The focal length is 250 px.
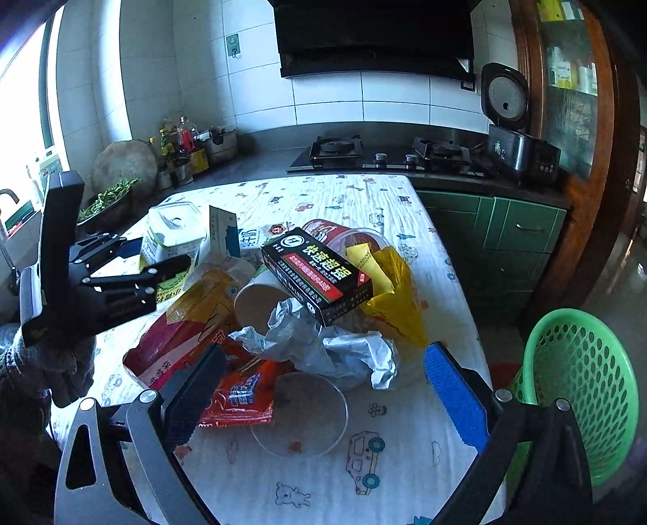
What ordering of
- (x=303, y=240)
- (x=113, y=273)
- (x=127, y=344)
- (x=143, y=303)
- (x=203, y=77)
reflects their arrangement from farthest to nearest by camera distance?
(x=203, y=77) → (x=113, y=273) → (x=127, y=344) → (x=303, y=240) → (x=143, y=303)

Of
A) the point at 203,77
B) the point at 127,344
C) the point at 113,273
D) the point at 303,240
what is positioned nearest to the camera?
the point at 303,240

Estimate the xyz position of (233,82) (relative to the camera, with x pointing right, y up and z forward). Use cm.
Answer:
(-44.8, 96.9, 91.4)

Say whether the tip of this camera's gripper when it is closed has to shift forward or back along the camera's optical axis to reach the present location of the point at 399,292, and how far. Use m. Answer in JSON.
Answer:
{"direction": "forward", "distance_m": 0.041}

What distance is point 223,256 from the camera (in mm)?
242

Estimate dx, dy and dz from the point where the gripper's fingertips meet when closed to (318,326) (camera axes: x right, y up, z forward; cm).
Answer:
(-0.4, 0.2, 3.3)

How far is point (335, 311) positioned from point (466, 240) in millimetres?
794

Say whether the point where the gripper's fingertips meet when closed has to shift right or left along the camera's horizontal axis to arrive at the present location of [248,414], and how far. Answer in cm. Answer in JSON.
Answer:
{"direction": "left", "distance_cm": 4.5}

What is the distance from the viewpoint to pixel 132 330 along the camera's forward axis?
0.261m

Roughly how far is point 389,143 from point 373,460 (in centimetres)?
122.0

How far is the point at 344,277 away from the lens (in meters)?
0.172

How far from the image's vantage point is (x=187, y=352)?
17.6 cm

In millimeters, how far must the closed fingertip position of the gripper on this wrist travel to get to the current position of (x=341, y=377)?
49

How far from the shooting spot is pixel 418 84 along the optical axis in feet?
2.740

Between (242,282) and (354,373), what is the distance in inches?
5.68

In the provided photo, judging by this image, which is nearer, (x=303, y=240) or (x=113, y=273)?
(x=303, y=240)

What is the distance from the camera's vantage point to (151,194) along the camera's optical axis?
822 mm

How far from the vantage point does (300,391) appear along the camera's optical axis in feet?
0.652

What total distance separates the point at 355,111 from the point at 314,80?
0.250 m

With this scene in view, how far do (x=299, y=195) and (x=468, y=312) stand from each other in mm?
434

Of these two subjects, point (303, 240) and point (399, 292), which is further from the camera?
point (303, 240)

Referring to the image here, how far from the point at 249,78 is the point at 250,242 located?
1117 millimetres

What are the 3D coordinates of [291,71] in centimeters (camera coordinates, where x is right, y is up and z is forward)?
(-13.7, 91.7, 83.5)

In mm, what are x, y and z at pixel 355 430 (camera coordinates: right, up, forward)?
(26, -122, 167)

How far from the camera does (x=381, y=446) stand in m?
0.153

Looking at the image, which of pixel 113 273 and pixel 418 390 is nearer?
pixel 418 390

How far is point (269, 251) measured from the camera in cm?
21.8
